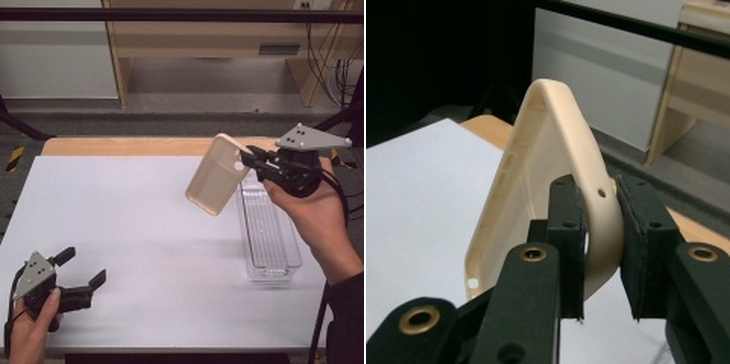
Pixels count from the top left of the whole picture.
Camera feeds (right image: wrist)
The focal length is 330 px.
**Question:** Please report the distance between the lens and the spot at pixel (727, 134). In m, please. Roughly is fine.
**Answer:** Approximately 2.0 m

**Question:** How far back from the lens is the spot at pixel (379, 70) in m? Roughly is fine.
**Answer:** Approximately 1.3 m

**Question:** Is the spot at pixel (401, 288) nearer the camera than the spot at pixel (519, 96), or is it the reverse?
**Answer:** The spot at pixel (401, 288)

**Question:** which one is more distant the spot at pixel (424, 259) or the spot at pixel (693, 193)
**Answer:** The spot at pixel (693, 193)

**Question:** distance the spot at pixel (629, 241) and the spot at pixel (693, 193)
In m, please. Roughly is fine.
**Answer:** Approximately 1.6 m

